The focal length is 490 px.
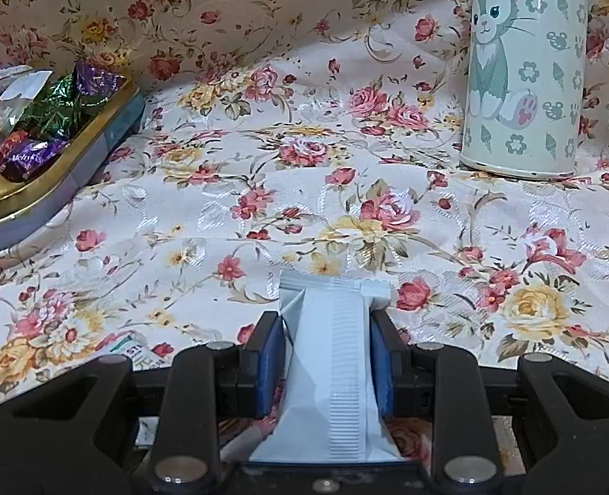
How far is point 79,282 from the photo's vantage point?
208 millimetres

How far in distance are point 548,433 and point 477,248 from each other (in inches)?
5.30

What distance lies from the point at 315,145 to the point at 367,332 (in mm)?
175

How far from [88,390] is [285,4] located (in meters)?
0.299

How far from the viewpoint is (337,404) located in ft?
0.362

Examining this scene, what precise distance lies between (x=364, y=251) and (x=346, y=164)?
0.083m

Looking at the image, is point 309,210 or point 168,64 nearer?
point 309,210

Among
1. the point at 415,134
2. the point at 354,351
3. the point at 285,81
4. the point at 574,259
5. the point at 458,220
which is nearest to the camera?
the point at 354,351

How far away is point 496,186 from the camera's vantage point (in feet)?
0.699

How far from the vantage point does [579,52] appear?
20.7 centimetres

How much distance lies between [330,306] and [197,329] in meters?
0.062

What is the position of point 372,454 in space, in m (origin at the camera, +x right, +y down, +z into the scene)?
(0.014, 0.045, 0.100)

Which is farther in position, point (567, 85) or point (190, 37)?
point (190, 37)

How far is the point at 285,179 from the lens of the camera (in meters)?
0.239

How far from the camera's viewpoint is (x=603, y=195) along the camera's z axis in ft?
0.670

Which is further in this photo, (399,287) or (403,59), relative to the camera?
(403,59)

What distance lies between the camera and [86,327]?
0.186m

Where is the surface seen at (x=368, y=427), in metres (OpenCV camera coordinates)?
(0.014, 0.040, 0.105)

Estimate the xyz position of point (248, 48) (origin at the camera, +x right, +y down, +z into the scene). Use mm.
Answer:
(-42, -145, 340)

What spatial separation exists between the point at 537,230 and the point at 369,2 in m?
0.199

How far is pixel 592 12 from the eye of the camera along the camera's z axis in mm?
230

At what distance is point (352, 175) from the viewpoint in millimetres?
233

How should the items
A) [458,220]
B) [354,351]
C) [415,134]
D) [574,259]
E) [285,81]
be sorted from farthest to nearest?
[285,81] → [415,134] → [458,220] → [574,259] → [354,351]
